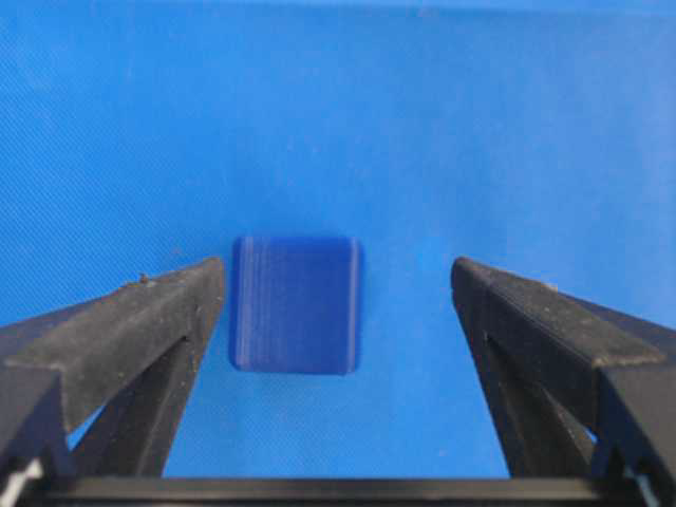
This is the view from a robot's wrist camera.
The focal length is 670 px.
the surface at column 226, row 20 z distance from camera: 0.24 m
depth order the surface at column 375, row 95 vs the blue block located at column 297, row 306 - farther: The surface at column 375, row 95
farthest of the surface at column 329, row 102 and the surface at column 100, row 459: The surface at column 329, row 102
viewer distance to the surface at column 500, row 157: 0.24 m
